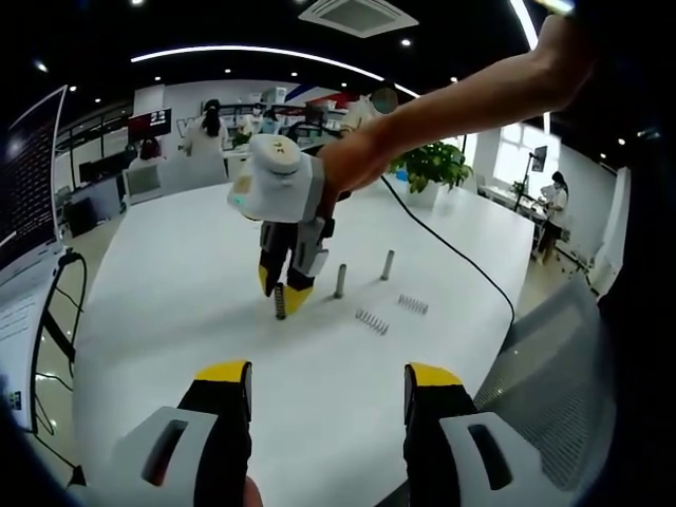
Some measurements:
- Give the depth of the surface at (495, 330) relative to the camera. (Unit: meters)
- 0.305 m.
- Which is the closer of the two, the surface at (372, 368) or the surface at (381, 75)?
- The surface at (372, 368).
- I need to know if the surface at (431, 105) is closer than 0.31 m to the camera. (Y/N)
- Y.
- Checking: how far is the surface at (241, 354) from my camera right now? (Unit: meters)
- 0.245 m.
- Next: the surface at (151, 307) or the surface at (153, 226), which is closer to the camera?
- The surface at (151, 307).
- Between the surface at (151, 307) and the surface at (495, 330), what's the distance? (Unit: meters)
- 0.591 m.
